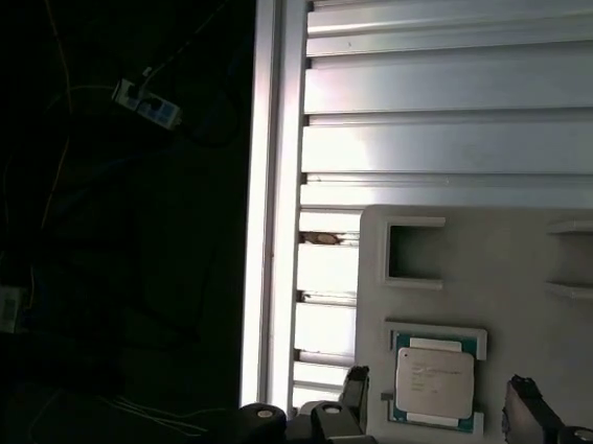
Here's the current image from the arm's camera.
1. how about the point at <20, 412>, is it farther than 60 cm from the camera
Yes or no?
Yes
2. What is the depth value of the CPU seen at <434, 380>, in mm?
Approximately 240 mm
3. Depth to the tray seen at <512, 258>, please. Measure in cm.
Approximately 24.0 cm
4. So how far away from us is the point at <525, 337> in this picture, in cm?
Approximately 23.6 cm
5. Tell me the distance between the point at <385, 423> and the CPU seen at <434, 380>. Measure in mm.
Approximately 41 mm
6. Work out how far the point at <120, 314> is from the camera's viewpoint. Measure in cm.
Approximately 113.1 cm
